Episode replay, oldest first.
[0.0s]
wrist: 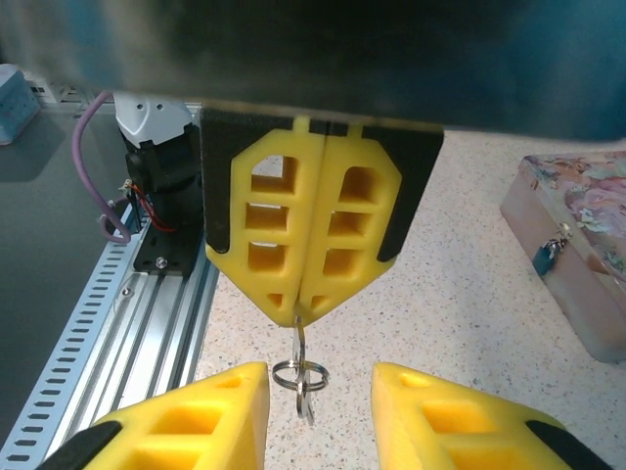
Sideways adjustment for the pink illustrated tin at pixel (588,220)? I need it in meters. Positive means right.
+0.296
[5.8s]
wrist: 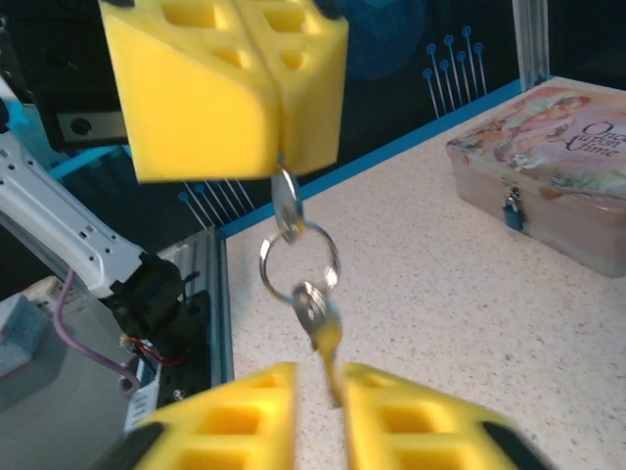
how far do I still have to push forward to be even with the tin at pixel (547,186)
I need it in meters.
0.298
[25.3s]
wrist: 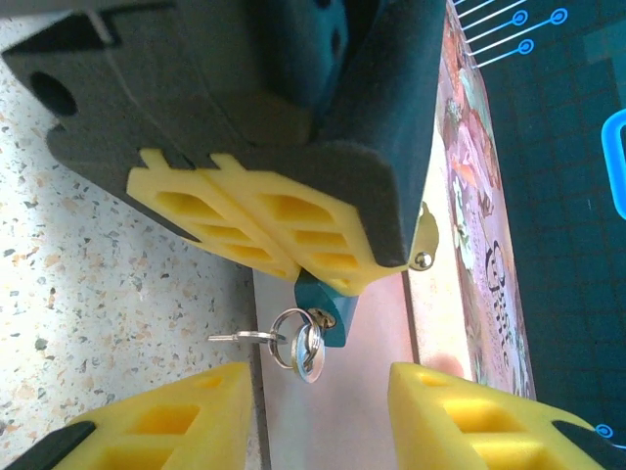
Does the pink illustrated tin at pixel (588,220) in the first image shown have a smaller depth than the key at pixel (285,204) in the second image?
nope
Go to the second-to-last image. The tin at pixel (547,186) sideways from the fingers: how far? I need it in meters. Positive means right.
+0.231
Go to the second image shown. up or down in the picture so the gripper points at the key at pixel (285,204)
up
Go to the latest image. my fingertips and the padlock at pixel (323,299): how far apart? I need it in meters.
0.020
